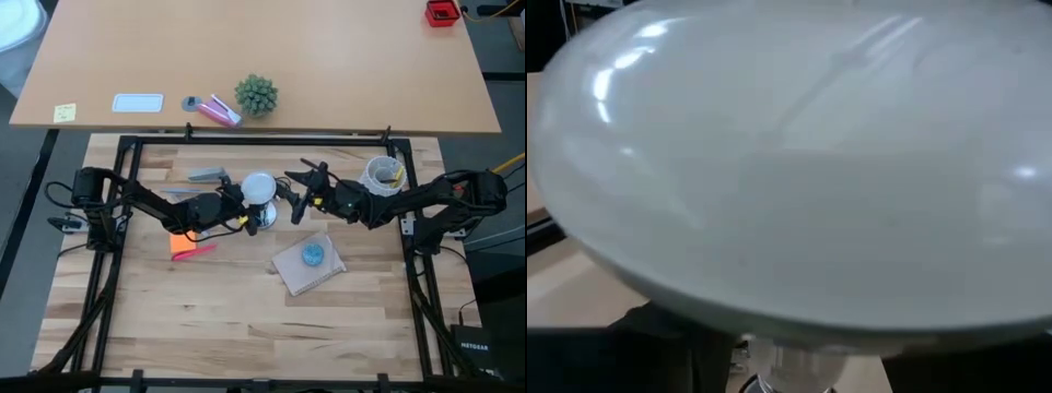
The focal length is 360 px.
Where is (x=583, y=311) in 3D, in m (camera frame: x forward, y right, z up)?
(0.237, -0.146, -0.082)

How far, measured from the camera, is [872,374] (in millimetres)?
229

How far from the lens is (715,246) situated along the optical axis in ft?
0.18

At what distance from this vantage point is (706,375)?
6.3 centimetres

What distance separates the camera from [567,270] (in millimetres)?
270

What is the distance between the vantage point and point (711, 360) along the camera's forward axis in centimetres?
6.6

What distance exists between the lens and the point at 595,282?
0.864 feet

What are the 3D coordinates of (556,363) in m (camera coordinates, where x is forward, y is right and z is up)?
(0.033, -0.023, -0.017)

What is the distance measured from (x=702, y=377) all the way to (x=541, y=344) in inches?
1.35

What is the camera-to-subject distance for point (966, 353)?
58mm

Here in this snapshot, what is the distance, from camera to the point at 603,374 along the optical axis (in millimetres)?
34

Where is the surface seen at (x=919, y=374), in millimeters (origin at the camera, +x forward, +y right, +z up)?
(71, 25, -35)

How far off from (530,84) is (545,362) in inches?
41.07

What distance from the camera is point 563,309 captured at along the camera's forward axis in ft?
0.77
